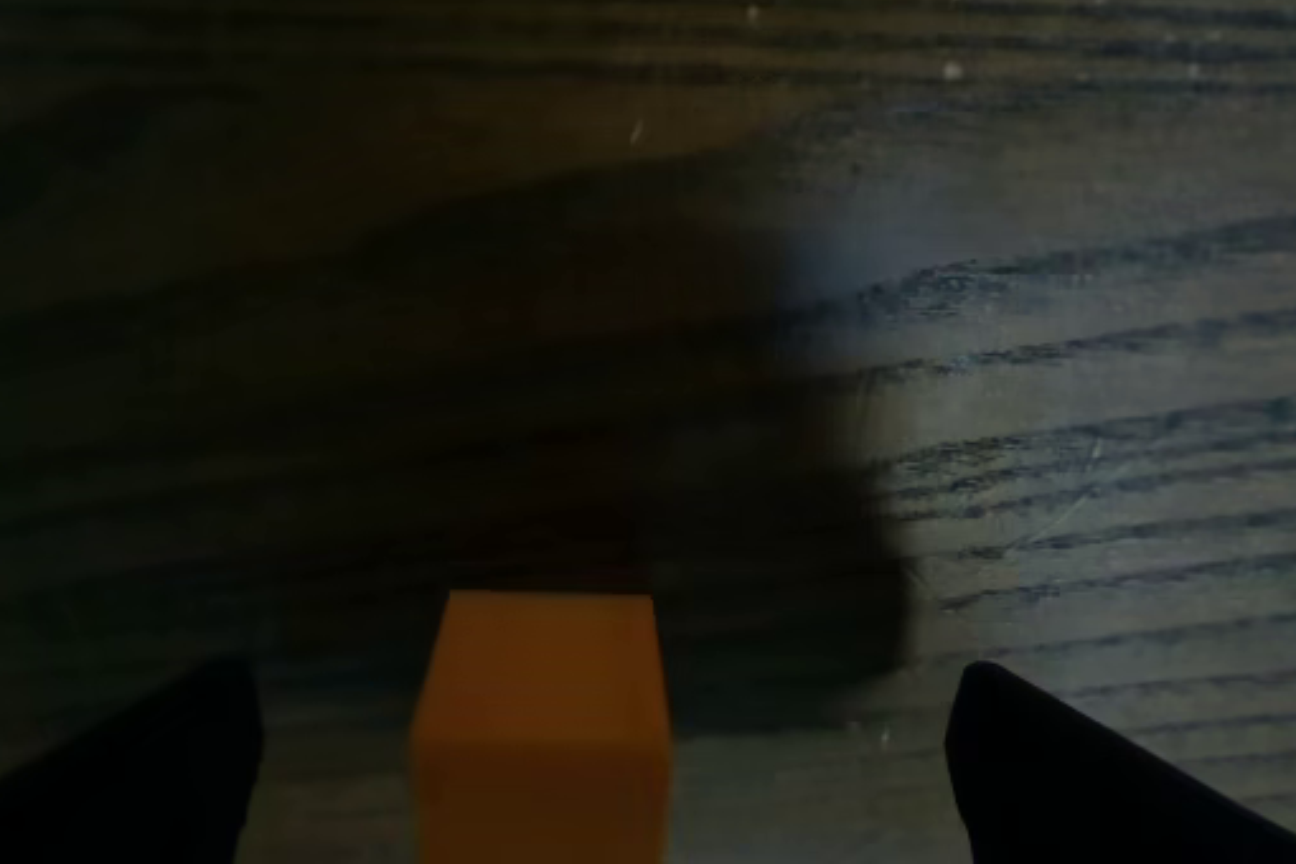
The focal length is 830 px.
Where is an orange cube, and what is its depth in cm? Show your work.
Pixel: (540, 728)
Edge pixels: (412, 726), (669, 726)
Size in the image = 669 - 412 = 257 px
Actual size: about 2.4 cm
Distance from the camera = focal length * actual size / size in the image = 830 * 2.4 / 257 = 7.8 cm
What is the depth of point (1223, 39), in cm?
8.4
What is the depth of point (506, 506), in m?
0.10
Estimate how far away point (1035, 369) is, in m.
0.10
